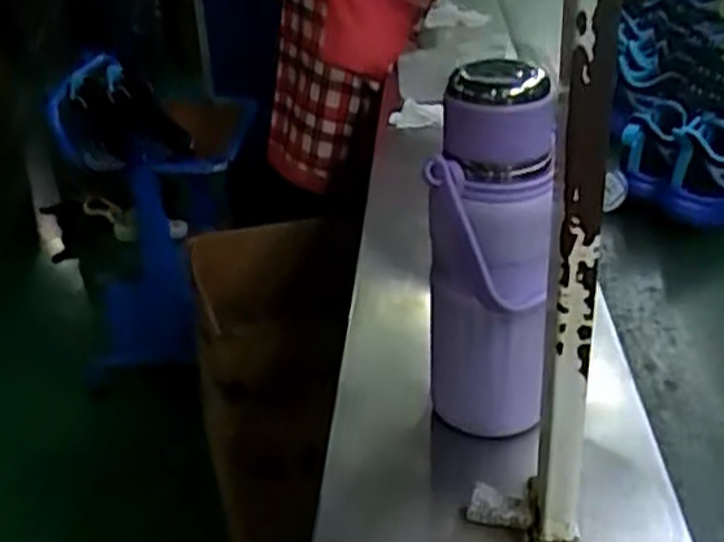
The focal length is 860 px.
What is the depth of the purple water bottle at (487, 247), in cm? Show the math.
Opposite edges: (487, 58), (487, 438)
Real size ~ 25.8 cm
Size in the image = 438 - 58 = 380 px
Distance = focal length * real size / size in the image = 860 * 25.8 / 380 = 58.4 cm
